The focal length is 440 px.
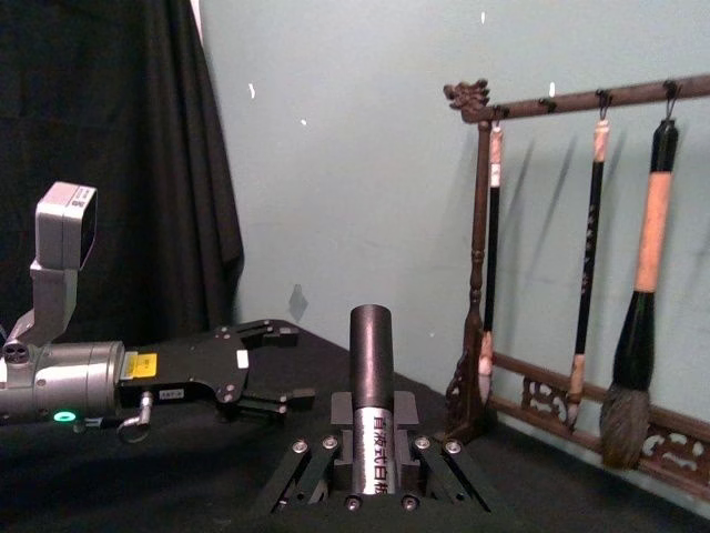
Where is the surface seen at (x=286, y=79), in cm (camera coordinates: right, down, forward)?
(-11.6, -33.1, 76.9)

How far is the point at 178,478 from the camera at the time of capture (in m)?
0.415

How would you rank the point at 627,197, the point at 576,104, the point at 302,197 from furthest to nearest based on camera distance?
the point at 302,197 > the point at 627,197 > the point at 576,104

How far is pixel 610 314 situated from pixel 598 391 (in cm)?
7.9

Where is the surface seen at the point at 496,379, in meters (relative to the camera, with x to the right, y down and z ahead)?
(0.163, 0.127, 0.492)

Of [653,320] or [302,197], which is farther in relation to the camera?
[302,197]

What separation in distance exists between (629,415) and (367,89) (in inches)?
19.58

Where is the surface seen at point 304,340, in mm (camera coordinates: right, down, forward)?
(-84, 129, 768)

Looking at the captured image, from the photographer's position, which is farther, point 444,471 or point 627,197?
point 627,197

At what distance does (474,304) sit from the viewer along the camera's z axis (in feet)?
1.420

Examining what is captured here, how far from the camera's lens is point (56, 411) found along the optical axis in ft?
1.016

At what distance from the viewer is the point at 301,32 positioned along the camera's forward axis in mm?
716

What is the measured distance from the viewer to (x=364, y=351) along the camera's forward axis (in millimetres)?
166

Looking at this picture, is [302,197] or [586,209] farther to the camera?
[302,197]

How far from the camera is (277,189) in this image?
2.767 ft

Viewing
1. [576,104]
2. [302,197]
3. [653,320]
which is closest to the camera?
[653,320]

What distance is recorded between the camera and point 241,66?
0.894 meters

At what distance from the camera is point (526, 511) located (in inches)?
14.43

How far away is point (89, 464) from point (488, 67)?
0.581m

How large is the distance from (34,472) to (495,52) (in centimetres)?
62.8

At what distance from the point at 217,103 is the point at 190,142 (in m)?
0.135

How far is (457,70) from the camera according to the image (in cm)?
49.1

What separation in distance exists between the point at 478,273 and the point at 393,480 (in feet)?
1.024
